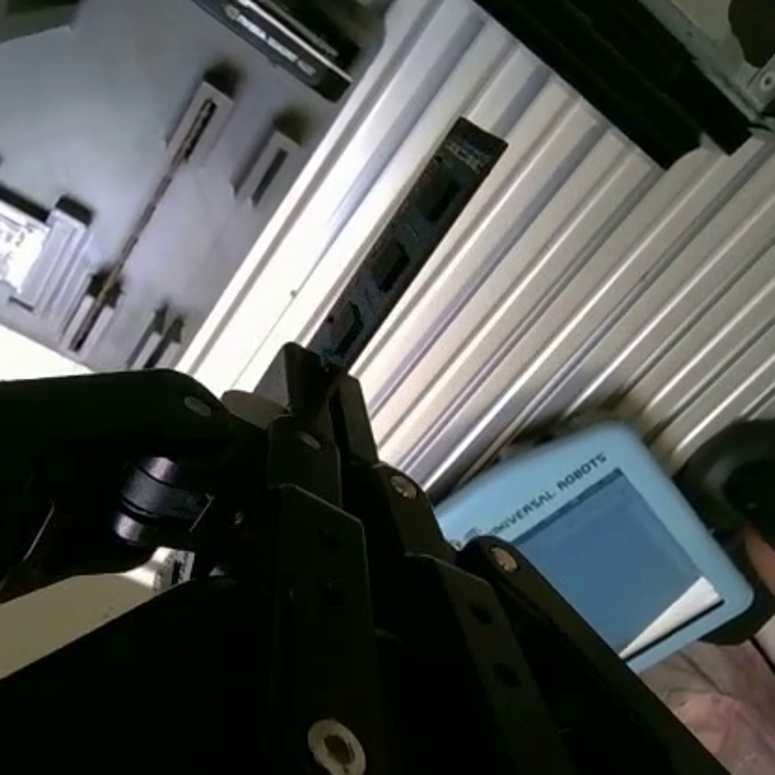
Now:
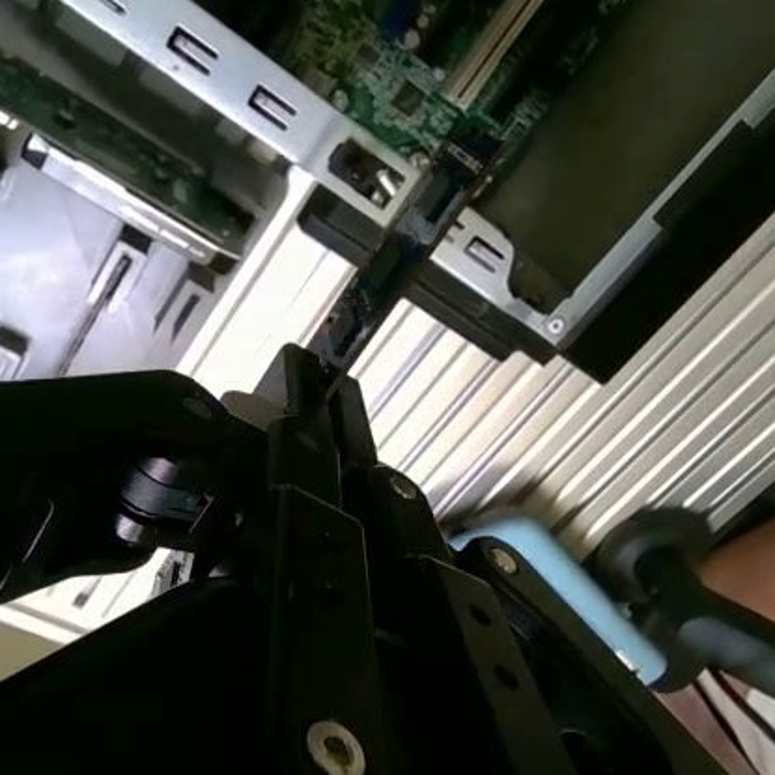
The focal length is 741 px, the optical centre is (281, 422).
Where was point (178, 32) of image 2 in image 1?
out of view
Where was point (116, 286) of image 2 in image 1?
[196, 141]
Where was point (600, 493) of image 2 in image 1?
[691, 404]
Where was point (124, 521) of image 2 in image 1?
on the gripper
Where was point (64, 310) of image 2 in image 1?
[133, 177]
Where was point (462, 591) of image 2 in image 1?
on the gripper
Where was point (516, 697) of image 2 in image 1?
on the gripper
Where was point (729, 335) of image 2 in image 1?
out of view
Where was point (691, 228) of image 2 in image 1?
out of view
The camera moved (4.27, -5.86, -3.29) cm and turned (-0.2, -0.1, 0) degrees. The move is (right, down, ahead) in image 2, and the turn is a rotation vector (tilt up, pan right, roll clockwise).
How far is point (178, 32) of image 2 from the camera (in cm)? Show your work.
Same point in image 1: out of view, so can't triangulate
Estimated depth ≈ 16.8 cm
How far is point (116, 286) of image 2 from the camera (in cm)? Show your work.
Same point in image 1: (196, 141)
Lens distortion: small
Corrected for the turn = (196, 141) rotated by (0.2, 0.1, 0) degrees = (197, 138)
Shift in y = 138 - 286 = -148 px
Pixels from centre = 138 - 422 = -284 px
Depth = (focal length · move down - pixels from centre · move ahead) / shift = (741 · (-5.86) - (-284) · (-3.29)) / (-148) = (-4342.26 - 934.36) / (-148) = -5276.62 / (-148) = 35.7 cm
